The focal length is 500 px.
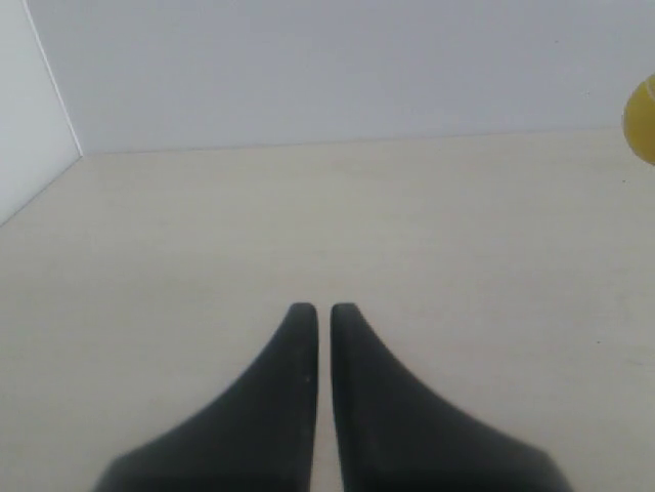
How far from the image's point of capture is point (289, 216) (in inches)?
20.23

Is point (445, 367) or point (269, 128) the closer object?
point (445, 367)

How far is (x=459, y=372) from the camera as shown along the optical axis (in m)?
0.331

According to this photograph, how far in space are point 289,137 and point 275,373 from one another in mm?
582

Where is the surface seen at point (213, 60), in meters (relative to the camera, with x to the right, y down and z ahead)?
(-0.132, -0.191, 0.598)

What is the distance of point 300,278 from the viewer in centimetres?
42.7

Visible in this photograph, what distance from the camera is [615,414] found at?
0.973ft

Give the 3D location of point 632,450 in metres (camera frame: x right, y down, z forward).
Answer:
(0.168, 0.124, 0.277)

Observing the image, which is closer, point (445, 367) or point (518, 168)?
point (445, 367)

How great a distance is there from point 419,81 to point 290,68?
0.153 metres

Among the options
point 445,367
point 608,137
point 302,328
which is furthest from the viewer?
point 608,137

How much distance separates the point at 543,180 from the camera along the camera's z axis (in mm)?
533

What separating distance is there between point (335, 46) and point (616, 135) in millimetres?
351

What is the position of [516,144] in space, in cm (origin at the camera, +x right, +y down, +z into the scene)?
(23.0, -9.6, 61.1)

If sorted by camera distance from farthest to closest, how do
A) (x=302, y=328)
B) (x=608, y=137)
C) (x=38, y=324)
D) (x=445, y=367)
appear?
1. (x=608, y=137)
2. (x=38, y=324)
3. (x=445, y=367)
4. (x=302, y=328)

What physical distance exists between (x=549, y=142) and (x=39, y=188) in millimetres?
612

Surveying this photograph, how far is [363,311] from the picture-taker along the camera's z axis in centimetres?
38.7

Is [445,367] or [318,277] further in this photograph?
[318,277]

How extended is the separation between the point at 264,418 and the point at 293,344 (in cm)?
2.5

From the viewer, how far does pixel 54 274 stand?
0.462 meters

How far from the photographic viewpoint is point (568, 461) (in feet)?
0.903

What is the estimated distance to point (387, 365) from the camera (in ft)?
0.275

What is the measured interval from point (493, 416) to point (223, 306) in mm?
214
